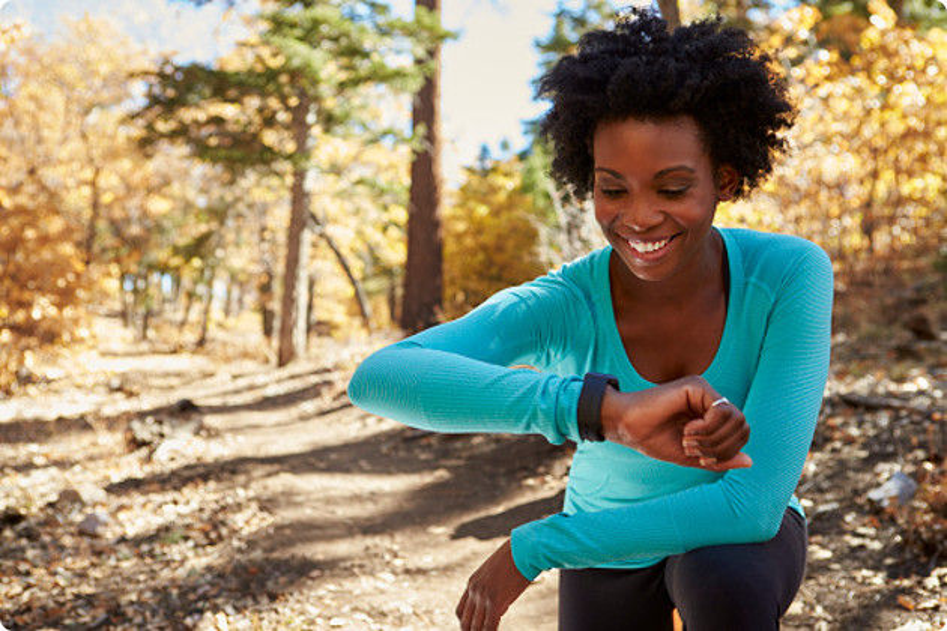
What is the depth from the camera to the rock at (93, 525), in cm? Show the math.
Edge pixels: (78, 524), (107, 524)
Real size across the view: about 21.1 cm
Apparent size = 107 - 78 = 29 px
Focal length: about 710 px
Distance = focal length * real size / apparent size = 710 * 21.1 / 29 = 516.6 cm
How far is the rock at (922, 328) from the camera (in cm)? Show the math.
Edge pixels: (904, 326), (933, 327)
Real size across the view: about 28.9 cm
Apparent size = sqrt((933 - 904)^2 + (327 - 326)^2) = 29 px
Distance = focal length * real size / apparent size = 710 * 28.9 / 29 = 707.6 cm
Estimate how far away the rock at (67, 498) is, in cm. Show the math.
Edge pixels: (54, 503), (85, 503)
Real size across the view: about 24.8 cm
Apparent size = 85 - 54 = 31 px
Distance = focal length * real size / apparent size = 710 * 24.8 / 31 = 568.0 cm
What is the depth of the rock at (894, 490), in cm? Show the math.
Edge pixels: (876, 504), (912, 478)
Real size across the view: about 24.6 cm
Apparent size = sqrt((912 - 876)^2 + (504 - 478)^2) = 44 px
Distance = focal length * real size / apparent size = 710 * 24.6 / 44 = 397.0 cm
